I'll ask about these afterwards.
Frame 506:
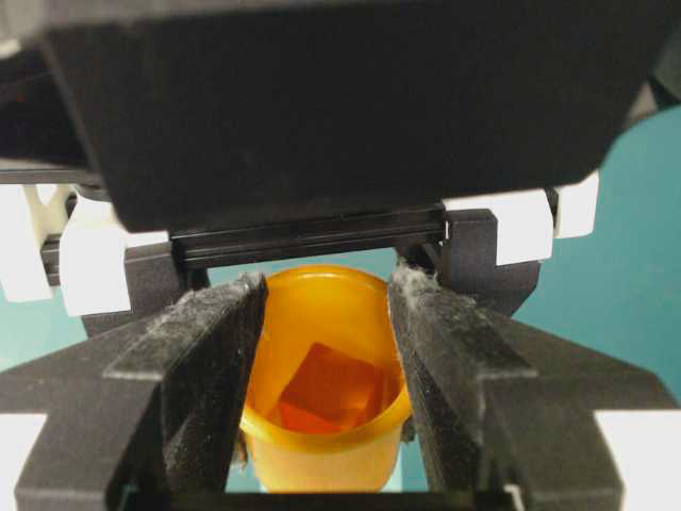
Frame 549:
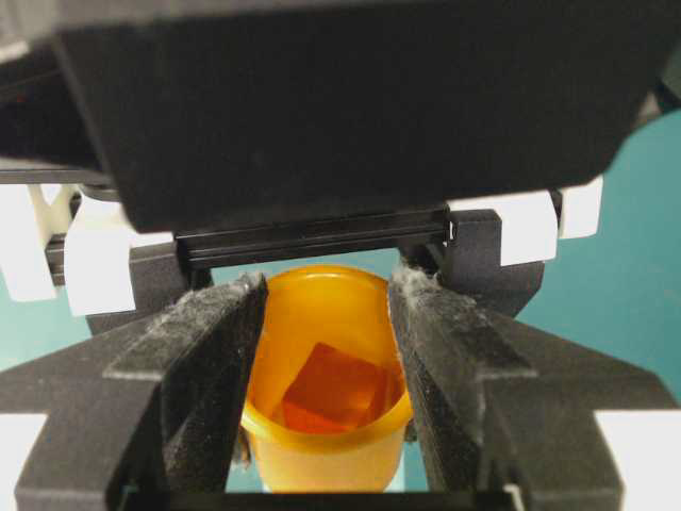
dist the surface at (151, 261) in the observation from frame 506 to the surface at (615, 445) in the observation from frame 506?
11.2 cm
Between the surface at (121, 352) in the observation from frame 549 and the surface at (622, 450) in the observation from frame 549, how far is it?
6.8 cm
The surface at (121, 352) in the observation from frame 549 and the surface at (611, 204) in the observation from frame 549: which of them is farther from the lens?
The surface at (611, 204) in the observation from frame 549
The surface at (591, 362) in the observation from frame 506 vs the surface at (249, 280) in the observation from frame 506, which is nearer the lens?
The surface at (591, 362) in the observation from frame 506
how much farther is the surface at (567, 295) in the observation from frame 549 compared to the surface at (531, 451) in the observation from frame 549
29.7 cm
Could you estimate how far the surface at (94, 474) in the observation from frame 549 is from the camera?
7.8 cm
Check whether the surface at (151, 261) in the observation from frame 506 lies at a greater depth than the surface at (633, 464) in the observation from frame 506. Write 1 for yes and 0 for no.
1
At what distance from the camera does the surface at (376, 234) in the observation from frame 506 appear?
17.2 cm
